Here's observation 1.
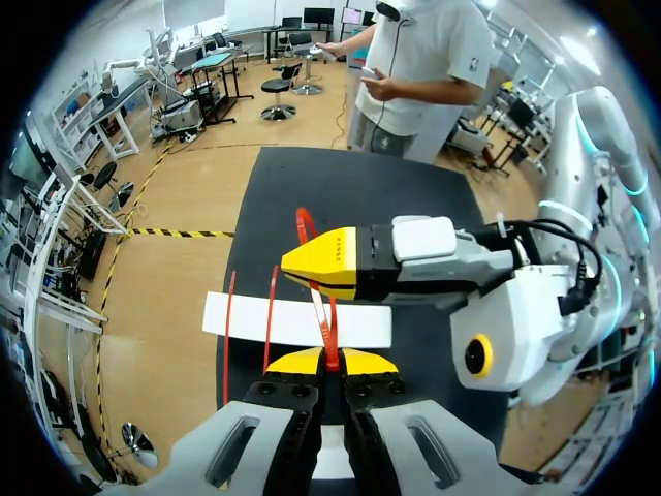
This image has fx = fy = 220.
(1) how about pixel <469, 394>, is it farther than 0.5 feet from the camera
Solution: yes
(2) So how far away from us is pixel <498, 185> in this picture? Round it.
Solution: 6 feet
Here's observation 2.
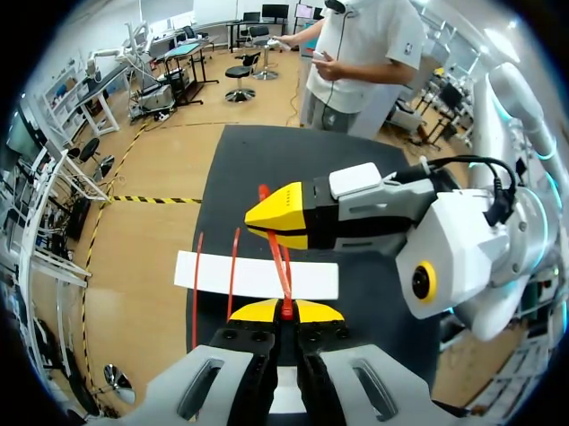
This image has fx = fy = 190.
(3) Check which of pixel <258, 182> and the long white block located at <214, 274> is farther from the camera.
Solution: pixel <258, 182>
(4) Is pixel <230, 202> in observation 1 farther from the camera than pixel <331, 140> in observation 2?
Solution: yes
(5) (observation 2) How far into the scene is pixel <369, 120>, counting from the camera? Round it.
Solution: 5 feet
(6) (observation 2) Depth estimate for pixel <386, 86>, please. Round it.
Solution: 4 feet
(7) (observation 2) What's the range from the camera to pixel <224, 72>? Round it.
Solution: 8 feet
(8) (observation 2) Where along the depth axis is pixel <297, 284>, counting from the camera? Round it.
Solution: 1 foot
